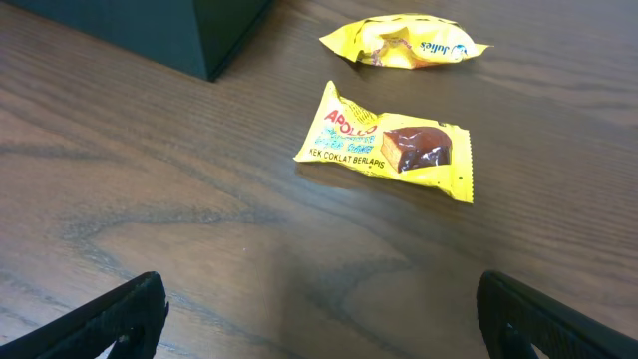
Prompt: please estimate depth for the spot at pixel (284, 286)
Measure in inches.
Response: 6.8 inches

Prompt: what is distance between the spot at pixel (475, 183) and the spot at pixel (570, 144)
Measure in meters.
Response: 0.100 meters

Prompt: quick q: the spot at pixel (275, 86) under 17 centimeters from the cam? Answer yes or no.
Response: no

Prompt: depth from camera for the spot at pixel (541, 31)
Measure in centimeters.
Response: 31.6 centimeters

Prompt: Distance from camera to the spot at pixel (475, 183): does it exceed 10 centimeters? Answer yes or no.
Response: yes

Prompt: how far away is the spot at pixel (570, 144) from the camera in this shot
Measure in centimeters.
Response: 25.0 centimeters

